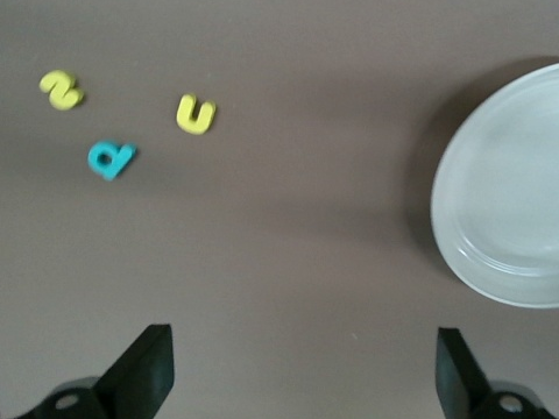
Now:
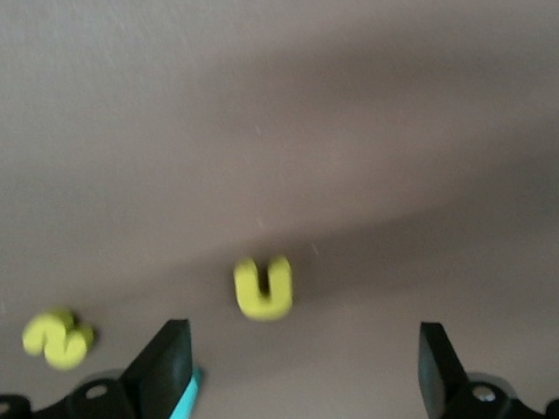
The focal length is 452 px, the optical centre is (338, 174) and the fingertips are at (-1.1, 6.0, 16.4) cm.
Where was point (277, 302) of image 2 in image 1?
[199, 124]
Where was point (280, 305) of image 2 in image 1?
[200, 126]
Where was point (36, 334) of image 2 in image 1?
[51, 81]
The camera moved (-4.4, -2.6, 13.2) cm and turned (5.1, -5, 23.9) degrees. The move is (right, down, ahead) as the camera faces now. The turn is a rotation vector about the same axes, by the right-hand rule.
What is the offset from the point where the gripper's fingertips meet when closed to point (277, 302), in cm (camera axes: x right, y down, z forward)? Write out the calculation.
Same point in image 1: (199, 124)
Lens distortion: small
Without the rotation = (199, 124) rotated by (-5.1, 5, -23.9) degrees = (240, 215)
Shift in y = 215 - 302 = -87 px
Pixels from centre = 215 - 174 = 41 px
Depth = (focal length * move down - pixels from centre * move ahead) / shift = (452 * (-2.6) - 41 * 13.2) / (-87) = (-1175.2 - 541.2) / (-87) = -1716.4 / (-87) = 19.7 cm
Right of the camera = (x - centre x) * depth / focal length = (277 - 338) * 19.7 / 452 = -2.7 cm
Down from the camera = (y - centre y) * depth / focal length = (302 - 174) * 19.7 / 452 = 5.6 cm
Offset = (right, down, depth) - fingertips = (-2.7, 5.6, 19.7) - (-1.1, 6.0, 16.4) = (-1.6, -0.4, 3.3) cm
Between the fingers? no
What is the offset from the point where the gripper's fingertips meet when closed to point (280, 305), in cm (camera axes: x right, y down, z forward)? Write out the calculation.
Same point in image 1: (200, 126)
Lens distortion: small
Without the rotation = (200, 126) rotated by (-5.1, 5, -23.9) degrees = (242, 216)
Shift in y = 216 - 305 = -89 px
Pixels from centre = 216 - 174 = 42 px
Depth = (focal length * move down - pixels from centre * move ahead) / shift = (452 * (-2.6) - 42 * 13.2) / (-89) = (-1175.2 - 554.4) / (-89) = -1729.6 / (-89) = 19.4 cm
Right of the camera = (x - centre x) * depth / focal length = (280 - 338) * 19.4 / 452 = -2.5 cm
Down from the camera = (y - centre y) * depth / focal length = (305 - 174) * 19.4 / 452 = 5.6 cm
Offset = (right, down, depth) - fingertips = (-2.5, 5.6, 19.4) - (-1.1, 6.0, 16.4) = (-1.4, -0.4, 3.0) cm
Between the fingers? no
